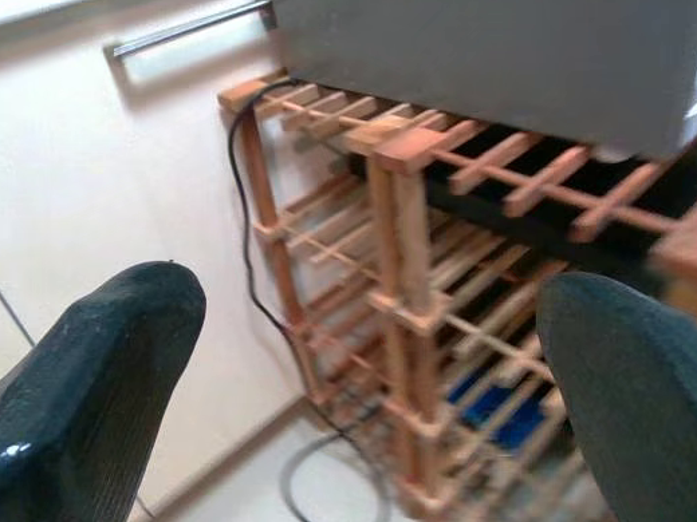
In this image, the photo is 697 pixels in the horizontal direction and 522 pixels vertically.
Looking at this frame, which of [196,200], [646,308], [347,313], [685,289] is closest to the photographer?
[646,308]

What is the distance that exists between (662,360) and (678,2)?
312 mm

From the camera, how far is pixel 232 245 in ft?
2.234

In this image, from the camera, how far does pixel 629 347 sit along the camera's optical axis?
3.04 inches

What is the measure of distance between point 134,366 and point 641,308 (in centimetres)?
7.1

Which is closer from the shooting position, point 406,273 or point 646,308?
point 646,308

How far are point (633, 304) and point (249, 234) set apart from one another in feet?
2.054

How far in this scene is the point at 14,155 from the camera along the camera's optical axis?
466 millimetres

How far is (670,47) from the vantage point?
1.042 feet

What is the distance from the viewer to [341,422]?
86.4cm

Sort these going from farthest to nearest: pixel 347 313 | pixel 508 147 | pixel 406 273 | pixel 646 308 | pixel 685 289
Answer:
1. pixel 347 313
2. pixel 406 273
3. pixel 508 147
4. pixel 685 289
5. pixel 646 308

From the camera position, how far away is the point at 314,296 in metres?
0.764

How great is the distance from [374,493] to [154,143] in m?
0.615

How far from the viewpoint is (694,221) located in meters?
0.324

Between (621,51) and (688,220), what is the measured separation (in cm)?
11.0

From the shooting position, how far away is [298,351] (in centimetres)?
80.2

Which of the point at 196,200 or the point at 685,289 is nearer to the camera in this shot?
the point at 685,289

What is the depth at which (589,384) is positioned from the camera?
8.9 centimetres

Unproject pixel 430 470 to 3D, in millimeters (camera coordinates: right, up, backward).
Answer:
(102, -261, -699)

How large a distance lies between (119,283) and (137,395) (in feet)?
0.060

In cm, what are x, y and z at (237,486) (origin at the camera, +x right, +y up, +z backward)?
(-17.7, -36.1, -88.4)

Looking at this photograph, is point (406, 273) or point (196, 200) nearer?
point (406, 273)

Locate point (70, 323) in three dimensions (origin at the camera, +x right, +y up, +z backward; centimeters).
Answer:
(-3.6, -0.8, -7.0)
